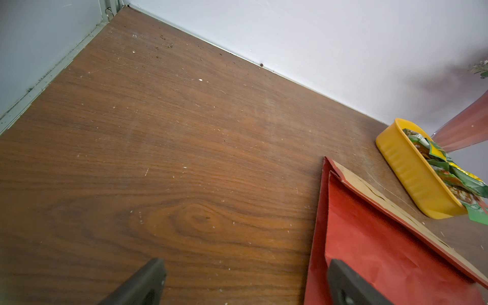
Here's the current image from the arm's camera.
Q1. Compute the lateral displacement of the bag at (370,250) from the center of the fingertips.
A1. Right 0.171 metres

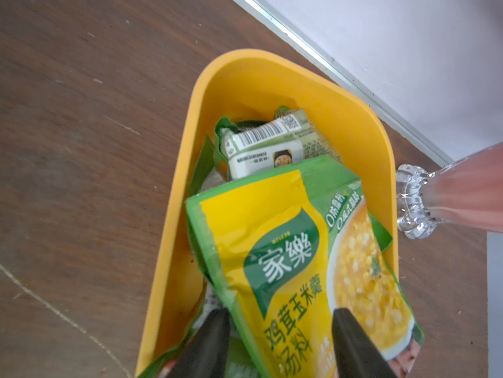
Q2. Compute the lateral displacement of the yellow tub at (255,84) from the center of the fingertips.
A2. Left 0.012 metres

